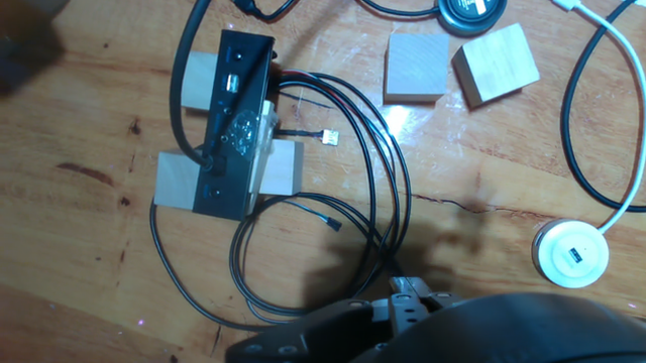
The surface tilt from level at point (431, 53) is 2°.
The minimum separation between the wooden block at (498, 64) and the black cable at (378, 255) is 7 cm.
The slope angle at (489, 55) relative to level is 2°.
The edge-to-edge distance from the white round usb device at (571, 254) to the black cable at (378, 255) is 11 cm.
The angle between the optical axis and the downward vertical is 7°.
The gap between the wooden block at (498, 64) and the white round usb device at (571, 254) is 12 cm.
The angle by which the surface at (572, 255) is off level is 1°.
